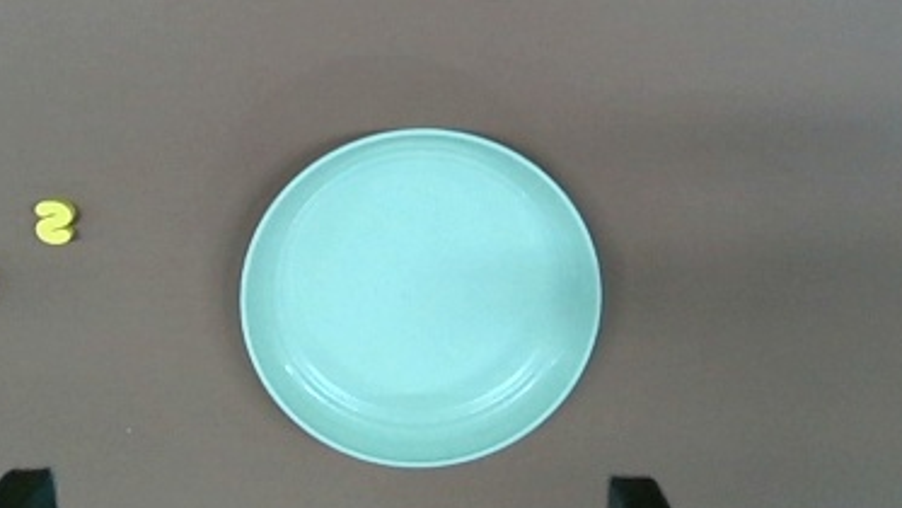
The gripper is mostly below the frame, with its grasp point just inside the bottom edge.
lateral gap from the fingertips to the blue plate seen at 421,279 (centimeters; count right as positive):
+2.5
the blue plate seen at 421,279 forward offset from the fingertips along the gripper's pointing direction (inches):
14.3
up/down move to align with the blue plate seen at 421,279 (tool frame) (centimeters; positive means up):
-5.2
